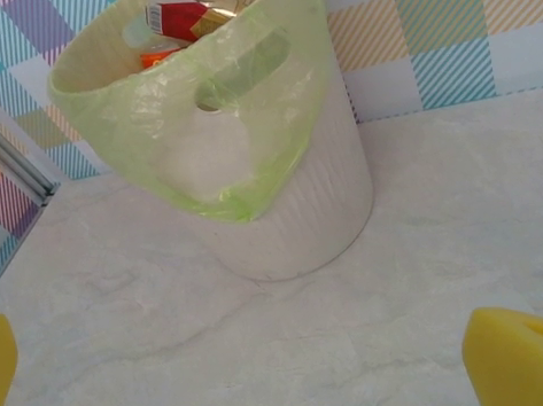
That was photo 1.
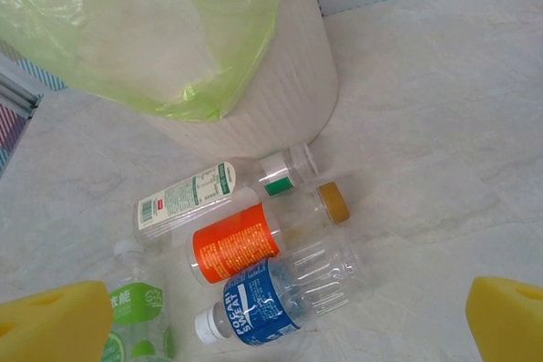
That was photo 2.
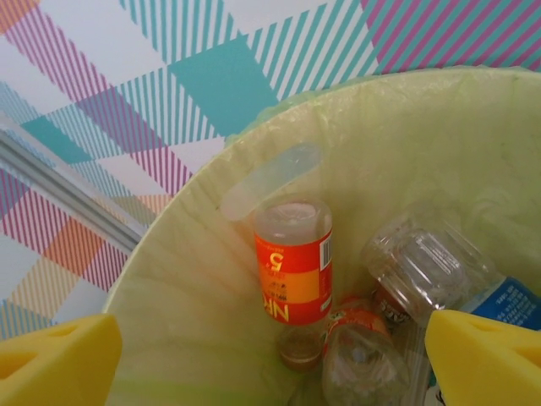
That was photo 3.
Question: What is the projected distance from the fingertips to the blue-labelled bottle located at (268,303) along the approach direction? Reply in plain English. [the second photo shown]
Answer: 142 mm more.

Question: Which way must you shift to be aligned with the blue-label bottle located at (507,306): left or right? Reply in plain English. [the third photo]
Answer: Right.

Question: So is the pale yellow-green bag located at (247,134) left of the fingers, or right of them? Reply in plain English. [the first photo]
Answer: From what I can see, right.

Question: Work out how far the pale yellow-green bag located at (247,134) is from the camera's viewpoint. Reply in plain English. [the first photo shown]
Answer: It's about 351 mm away.

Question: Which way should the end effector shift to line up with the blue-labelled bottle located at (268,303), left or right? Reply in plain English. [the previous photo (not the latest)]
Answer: Hmm, left.

